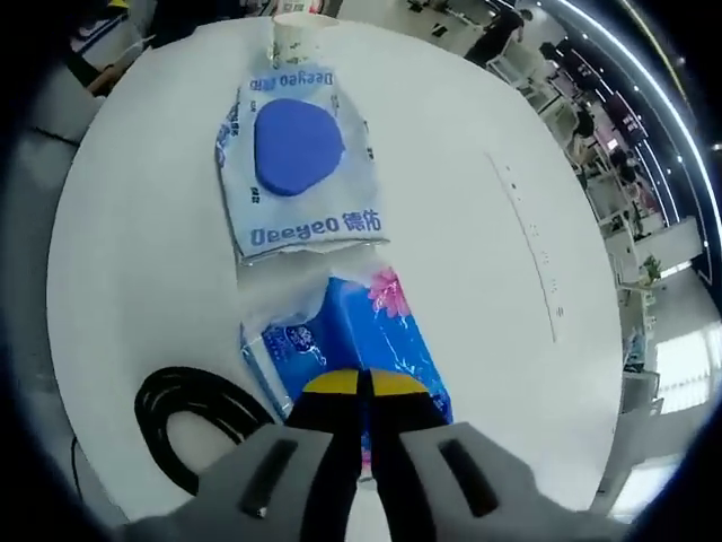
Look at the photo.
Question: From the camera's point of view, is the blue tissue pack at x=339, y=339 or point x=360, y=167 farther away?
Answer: Point x=360, y=167 is further away.

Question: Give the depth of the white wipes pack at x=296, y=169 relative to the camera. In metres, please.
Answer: Looks like 0.162 m.

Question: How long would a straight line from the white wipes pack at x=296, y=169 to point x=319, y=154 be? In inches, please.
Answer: 1.0 in or so.

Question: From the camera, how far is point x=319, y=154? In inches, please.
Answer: I'd estimate 6.8 in.

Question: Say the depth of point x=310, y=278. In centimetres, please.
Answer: About 15.6 cm.

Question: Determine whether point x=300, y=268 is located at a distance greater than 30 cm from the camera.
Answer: No.

